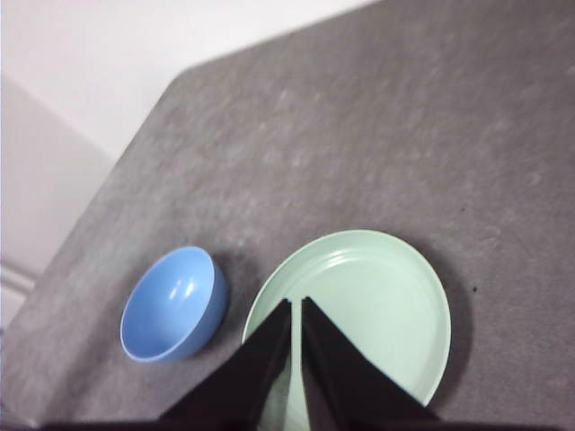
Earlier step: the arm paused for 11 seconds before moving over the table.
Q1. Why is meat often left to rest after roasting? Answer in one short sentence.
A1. Resting helps the meat keep more of its juices when it is cut.

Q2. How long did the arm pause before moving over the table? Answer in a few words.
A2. 11 seconds

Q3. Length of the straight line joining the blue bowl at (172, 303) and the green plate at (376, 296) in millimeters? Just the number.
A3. 265

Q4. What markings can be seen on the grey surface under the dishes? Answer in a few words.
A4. Small pale specks and patches

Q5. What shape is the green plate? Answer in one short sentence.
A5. The green plate is round.

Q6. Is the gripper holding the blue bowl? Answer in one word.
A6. No

